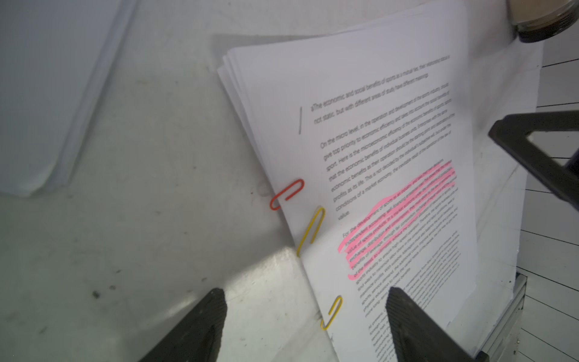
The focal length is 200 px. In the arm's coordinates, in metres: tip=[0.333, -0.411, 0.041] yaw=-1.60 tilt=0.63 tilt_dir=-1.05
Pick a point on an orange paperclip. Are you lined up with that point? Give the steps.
Orange paperclip: at (287, 193)
Spot straight below the gripper: (280, 273)
Gap right in the image ~ 0.004 m
Gap up in the image ~ 0.042 m
Image right, in the arm's axes = (cos(yaw), sin(yaw)) = (cos(-1.60), sin(-1.60)) = (-0.029, -1.000)
Image up, in the arm's axes = (-sin(yaw), cos(yaw)) = (1.000, -0.029)
Move = gap right * image right + gap up * image up = 0.004 * (-0.029, -1.000) + 0.042 * (1.000, -0.029) = (0.042, -0.005) m
Goal = tip + move = (0.333, -0.411) + (0.042, -0.005) = (0.375, -0.416) m
Length of the move = sqrt(0.042**2 + (-0.005)**2) = 0.042 m
Lined up (within 0.02 m)? 0.042 >= 0.02, so no
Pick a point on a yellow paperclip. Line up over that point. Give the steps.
Yellow paperclip: at (311, 230)
Spot straight below the gripper: (280, 273)
Gap right in the image ~ 0.020 m
Gap up in the image ~ 0.021 m
Image right, in the arm's axes = (cos(yaw), sin(yaw)) = (cos(-1.60), sin(-1.60)) = (-0.029, -1.000)
Image up, in the arm's axes = (-sin(yaw), cos(yaw)) = (1.000, -0.029)
Move = gap right * image right + gap up * image up = 0.020 * (-0.029, -1.000) + 0.021 * (1.000, -0.029) = (0.020, -0.021) m
Goal = tip + move = (0.333, -0.411) + (0.020, -0.021) = (0.353, -0.432) m
Length of the move = sqrt(0.020**2 + (-0.021)**2) = 0.029 m
Lined up already (within 0.02 m)? 0.029 >= 0.02, so no
